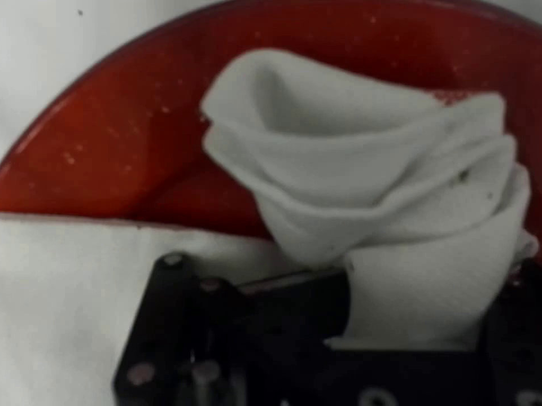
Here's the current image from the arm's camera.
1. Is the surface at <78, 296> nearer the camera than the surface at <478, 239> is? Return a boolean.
false
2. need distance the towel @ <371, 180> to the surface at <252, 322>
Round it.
approximately 5 cm
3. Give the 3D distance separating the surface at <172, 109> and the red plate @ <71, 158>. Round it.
approximately 3 cm
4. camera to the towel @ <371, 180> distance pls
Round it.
approximately 12 cm
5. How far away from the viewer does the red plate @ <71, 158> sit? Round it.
approximately 12 cm
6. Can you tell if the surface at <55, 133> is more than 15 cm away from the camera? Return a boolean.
false
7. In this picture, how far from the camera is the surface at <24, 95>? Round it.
approximately 14 cm
